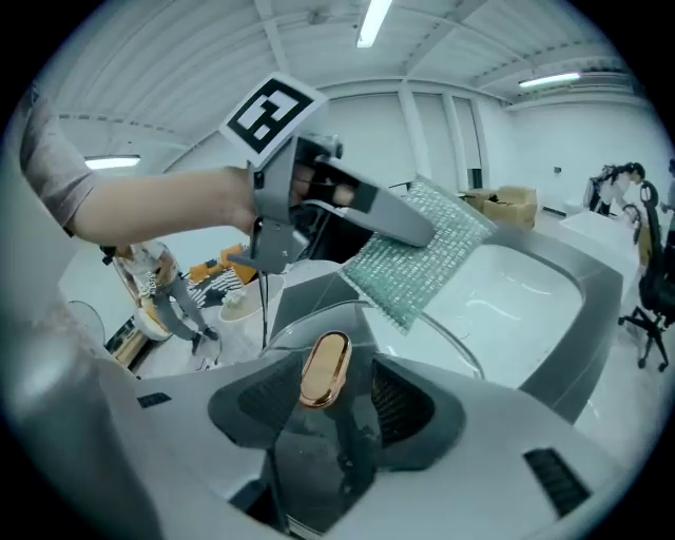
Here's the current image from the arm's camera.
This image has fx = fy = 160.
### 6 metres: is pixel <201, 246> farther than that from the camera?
No.

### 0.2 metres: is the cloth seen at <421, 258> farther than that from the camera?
No.

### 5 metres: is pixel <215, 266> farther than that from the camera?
No.

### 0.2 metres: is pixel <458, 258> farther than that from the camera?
No.

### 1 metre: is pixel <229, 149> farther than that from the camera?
Yes.

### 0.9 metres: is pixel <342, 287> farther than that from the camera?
No.

